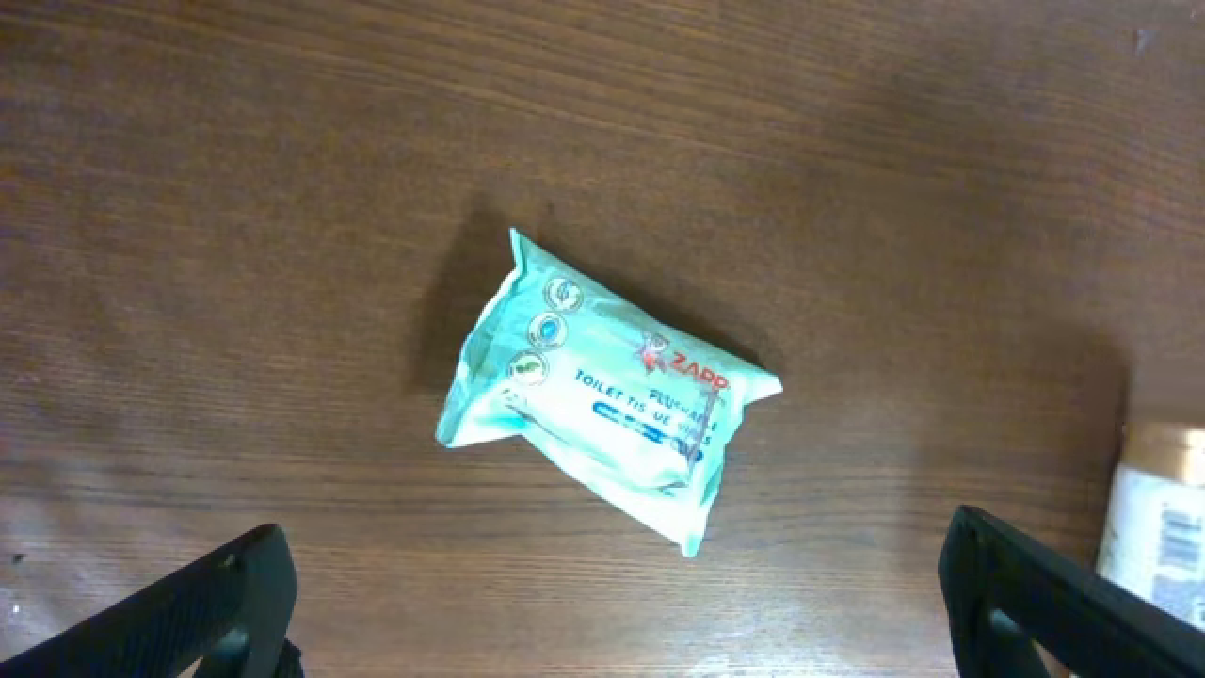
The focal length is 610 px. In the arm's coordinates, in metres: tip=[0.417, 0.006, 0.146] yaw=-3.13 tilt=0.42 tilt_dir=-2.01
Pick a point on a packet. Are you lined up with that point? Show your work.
Packet: at (622, 394)
Where the gripper would land: (533, 408)
Offset right in the image: about 0.031 m
Offset up in the image: about 0.005 m
Image right, in the arm's axes = (cos(yaw), sin(yaw)) = (cos(-3.13), sin(-3.13)) = (-1.000, -0.012)
Image up, in the arm's axes = (-sin(yaw), cos(yaw)) = (0.012, -1.000)
Move = offset right * image right + offset up * image up = 0.031 * (-1.000, -0.012) + 0.005 * (0.012, -1.000) = (-0.031, -0.005) m
Target = tip + move = (0.417, 0.006) + (-0.031, -0.005) = (0.386, 0.001) m
Distance to move = sqrt((-0.031)^2 + (-0.005)^2) = 0.031 m
Lined up (within 0.02 m)? 0.031 >= 0.02, so no
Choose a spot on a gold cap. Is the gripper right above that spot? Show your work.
Gold cap: at (1164, 445)
Where the gripper would land: (533, 408)
Offset right in the image: about 0.331 m
Offset up in the image: about -0.036 m
Image right, in the arm's axes = (cos(yaw), sin(yaw)) = (cos(-3.13), sin(-3.13)) = (-1.000, -0.012)
Image up, in the arm's axes = (-sin(yaw), cos(yaw)) = (0.012, -1.000)
Move = offset right * image right + offset up * image up = 0.331 * (-1.000, -0.012) + (-0.036) * (0.012, -1.000) = (-0.331, 0.032) m
Target = tip + move = (0.417, 0.006) + (-0.331, 0.032) = (0.086, 0.038) m
Distance to move = sqrt((-0.331)^2 + 0.032^2) = 0.333 m
Lined up (within 0.02 m)? 0.333 >= 0.02, so no
